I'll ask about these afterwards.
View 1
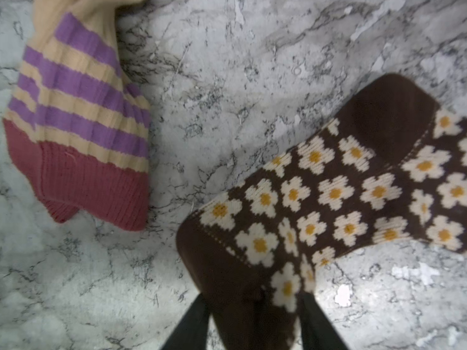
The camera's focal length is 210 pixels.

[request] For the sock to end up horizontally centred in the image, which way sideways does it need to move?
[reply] right
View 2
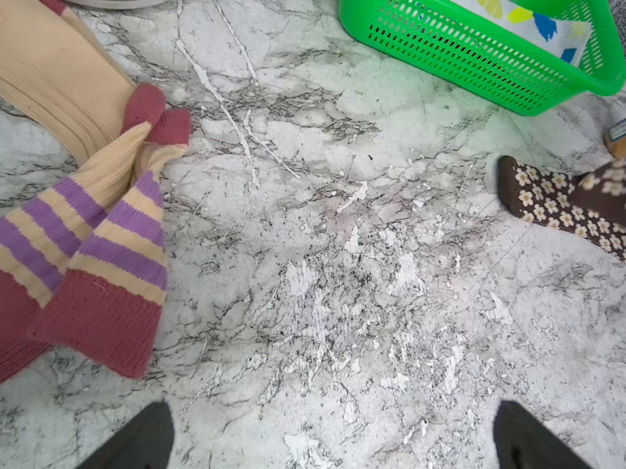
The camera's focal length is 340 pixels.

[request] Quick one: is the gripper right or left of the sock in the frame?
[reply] left
